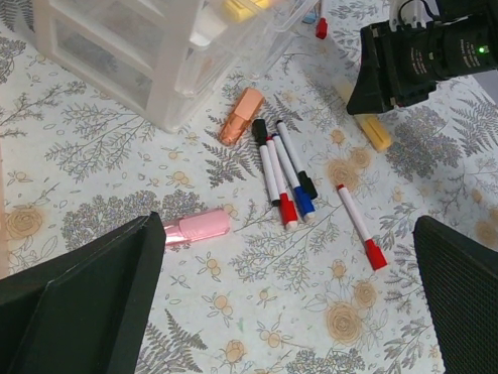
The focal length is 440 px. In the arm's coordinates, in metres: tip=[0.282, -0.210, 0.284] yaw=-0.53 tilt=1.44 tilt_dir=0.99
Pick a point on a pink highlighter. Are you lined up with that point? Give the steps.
Pink highlighter: at (203, 226)
Going straight down, the gripper lands at: (164, 346)
Gap right in the image: about 0.018 m
Gap up in the image: about 0.106 m
Image right, in the arm's axes = (cos(yaw), sin(yaw)) = (cos(-0.53), sin(-0.53)) = (0.863, -0.506)
Image up, in the arm's axes = (-sin(yaw), cos(yaw)) = (0.506, 0.863)
Move = gap right * image right + gap up * image up = 0.018 * (0.863, -0.506) + 0.106 * (0.506, 0.863) = (0.069, 0.082) m
New position = tip + move = (0.282, -0.210) + (0.069, 0.082) = (0.351, -0.128) m
Length of the move = sqrt(0.069^2 + 0.082^2) = 0.107 m
Lined up (within 0.02 m)? 0.107 >= 0.02, so no
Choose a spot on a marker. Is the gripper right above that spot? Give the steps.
Marker: at (371, 249)
Going straight down, the gripper lands at: (164, 346)
Gap right in the image: about 0.208 m
Gap up in the image: about 0.114 m
Image right, in the arm's axes = (cos(yaw), sin(yaw)) = (cos(-0.53), sin(-0.53)) = (0.863, -0.506)
Image up, in the arm's axes = (-sin(yaw), cos(yaw)) = (0.506, 0.863)
Move = gap right * image right + gap up * image up = 0.208 * (0.863, -0.506) + 0.114 * (0.506, 0.863) = (0.237, -0.007) m
New position = tip + move = (0.282, -0.210) + (0.237, -0.007) = (0.519, -0.217) m
Length of the move = sqrt(0.237^2 + (-0.007)^2) = 0.237 m
Lined up (within 0.02 m)? 0.237 >= 0.02, so no
